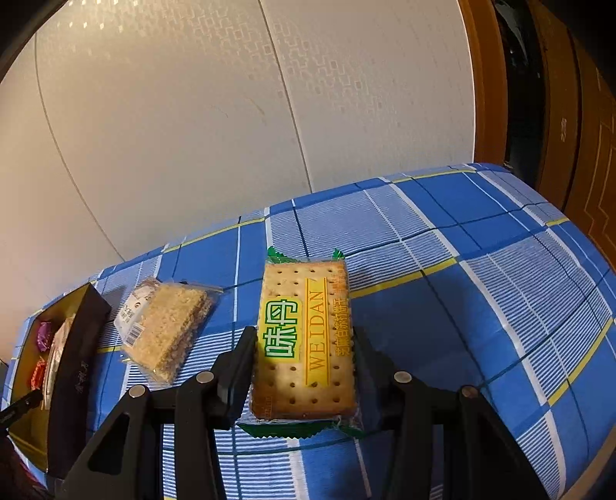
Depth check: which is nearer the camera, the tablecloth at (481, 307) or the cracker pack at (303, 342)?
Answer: the cracker pack
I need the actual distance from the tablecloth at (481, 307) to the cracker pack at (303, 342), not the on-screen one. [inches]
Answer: 5.9 in
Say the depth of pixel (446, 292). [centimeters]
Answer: 17.0 cm
